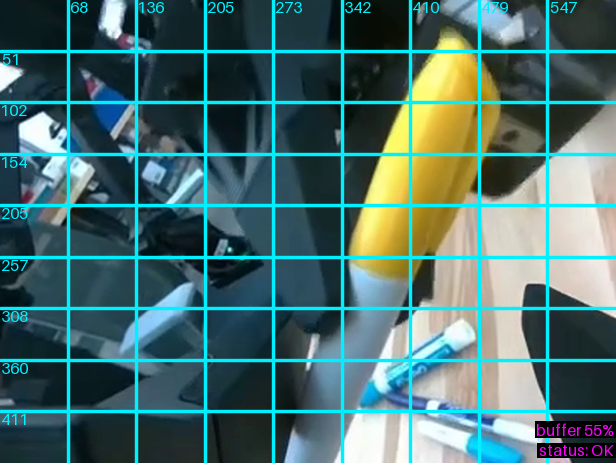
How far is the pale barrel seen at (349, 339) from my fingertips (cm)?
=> around 2.7 centimetres
